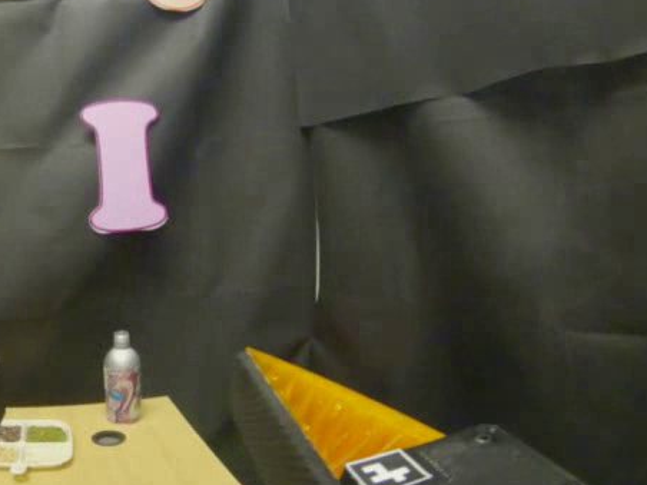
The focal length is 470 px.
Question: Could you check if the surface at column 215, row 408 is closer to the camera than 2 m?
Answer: Yes.

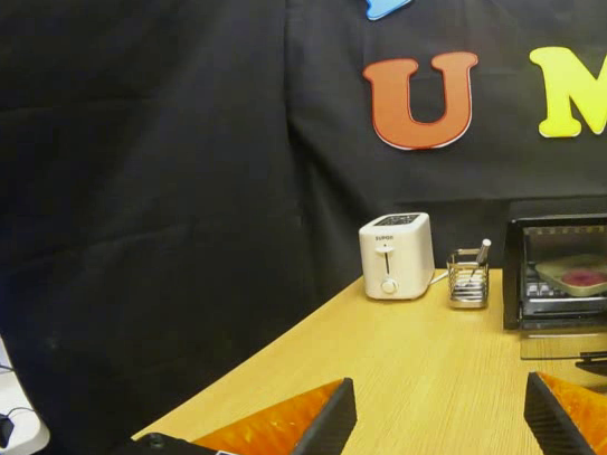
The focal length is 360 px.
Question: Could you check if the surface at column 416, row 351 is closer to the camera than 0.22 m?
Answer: No.

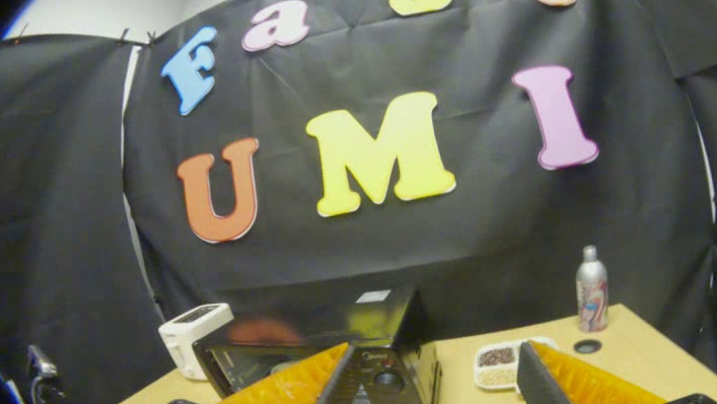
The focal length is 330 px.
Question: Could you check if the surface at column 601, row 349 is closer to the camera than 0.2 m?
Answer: No.

